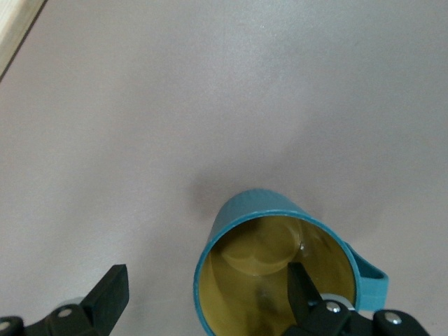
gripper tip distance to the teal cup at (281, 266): 7.8 cm
